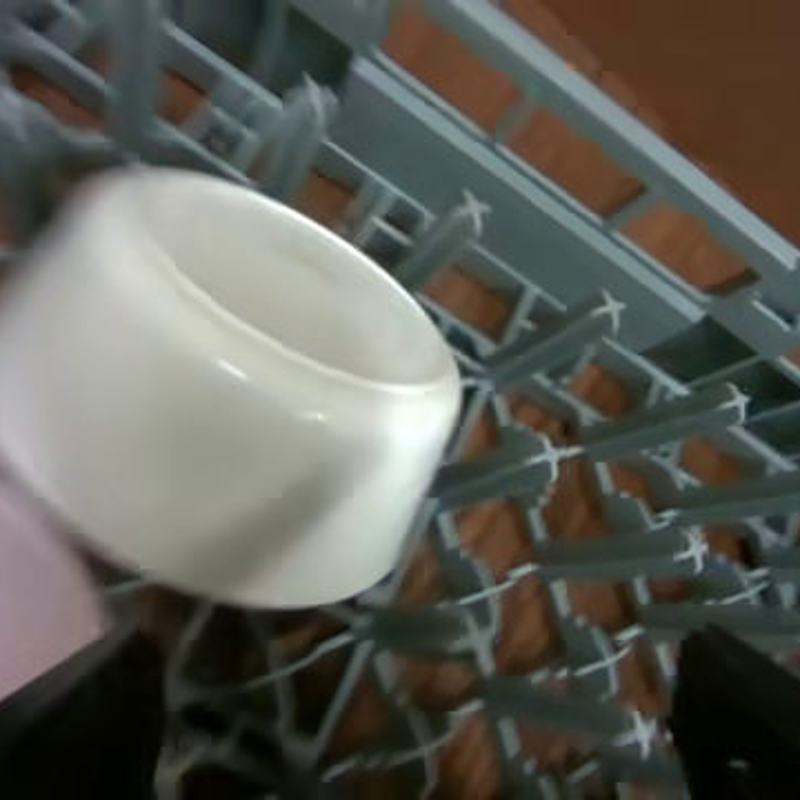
Estimate the small white cup's real width, not how big it looks in the image. [centimetres] Tell me briefly.

Somewhere near 10.1 centimeters.

Tell me the distance from the viewpoint to the small white cup. [centimetres] Tell me briefly.

14.0 centimeters from the camera.

how far away is the white bowl from the camera in this shot
[centimetres] Tell me briefly.

Close to 14.5 centimeters.

